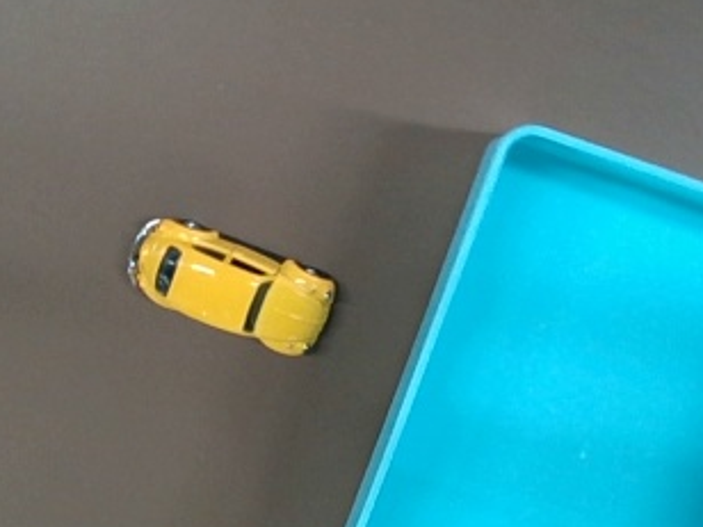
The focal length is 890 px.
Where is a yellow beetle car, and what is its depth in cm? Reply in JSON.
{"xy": [192, 270], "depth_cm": 45.4}
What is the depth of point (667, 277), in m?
0.47
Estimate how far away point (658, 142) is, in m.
0.46
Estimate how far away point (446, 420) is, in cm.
49.6
